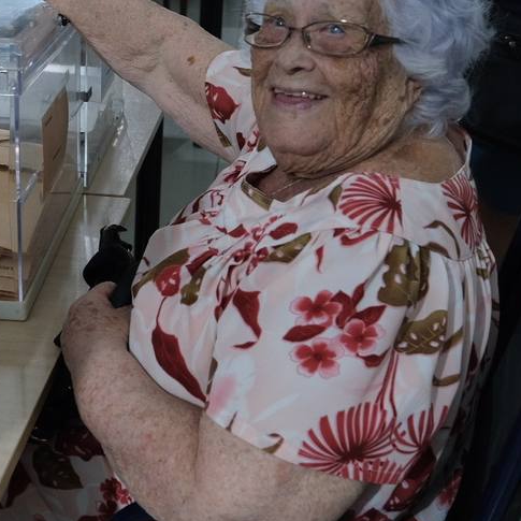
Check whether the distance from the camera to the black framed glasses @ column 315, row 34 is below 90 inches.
Yep

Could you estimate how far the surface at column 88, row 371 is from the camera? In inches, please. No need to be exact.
That's 44 inches.

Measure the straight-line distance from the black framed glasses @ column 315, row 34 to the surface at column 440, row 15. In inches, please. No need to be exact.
~5 inches

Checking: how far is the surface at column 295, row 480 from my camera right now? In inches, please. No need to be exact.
38 inches.

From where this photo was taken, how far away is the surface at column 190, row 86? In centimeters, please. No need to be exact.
I'd say 153 centimeters.

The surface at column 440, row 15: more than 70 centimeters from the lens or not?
Yep

